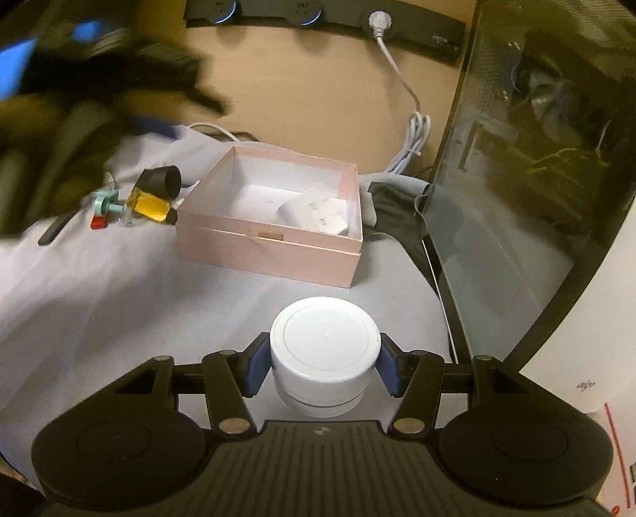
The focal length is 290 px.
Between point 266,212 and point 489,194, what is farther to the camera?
point 266,212

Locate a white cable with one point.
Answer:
(413, 135)

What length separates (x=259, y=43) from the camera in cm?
40.5

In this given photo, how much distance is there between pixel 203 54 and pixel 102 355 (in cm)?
52.6

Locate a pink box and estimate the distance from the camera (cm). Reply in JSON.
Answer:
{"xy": [270, 247], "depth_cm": 30.1}

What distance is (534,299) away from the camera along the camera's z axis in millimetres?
168

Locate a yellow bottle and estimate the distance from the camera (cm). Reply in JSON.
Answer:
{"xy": [153, 203], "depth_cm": 35.3}

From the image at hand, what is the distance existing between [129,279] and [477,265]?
0.364m

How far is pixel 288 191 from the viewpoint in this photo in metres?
0.464

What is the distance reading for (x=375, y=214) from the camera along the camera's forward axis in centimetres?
46.0

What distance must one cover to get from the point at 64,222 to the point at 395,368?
0.452 metres

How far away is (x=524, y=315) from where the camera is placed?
0.573ft

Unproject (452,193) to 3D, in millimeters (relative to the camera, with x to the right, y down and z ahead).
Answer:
(180, -103, 359)

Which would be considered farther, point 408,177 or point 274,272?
point 408,177

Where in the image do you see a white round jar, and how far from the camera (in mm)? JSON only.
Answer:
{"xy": [324, 350], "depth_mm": 114}

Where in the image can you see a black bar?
[54,233]

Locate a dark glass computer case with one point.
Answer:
(529, 167)

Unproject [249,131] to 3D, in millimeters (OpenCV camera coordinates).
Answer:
(-128, -264, 507)

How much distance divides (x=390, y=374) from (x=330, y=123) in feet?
1.601

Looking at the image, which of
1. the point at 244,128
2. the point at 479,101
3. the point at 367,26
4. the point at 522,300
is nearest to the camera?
the point at 522,300

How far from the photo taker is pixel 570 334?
0.135 metres

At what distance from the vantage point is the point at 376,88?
43.6 centimetres

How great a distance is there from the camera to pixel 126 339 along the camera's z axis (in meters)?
0.225
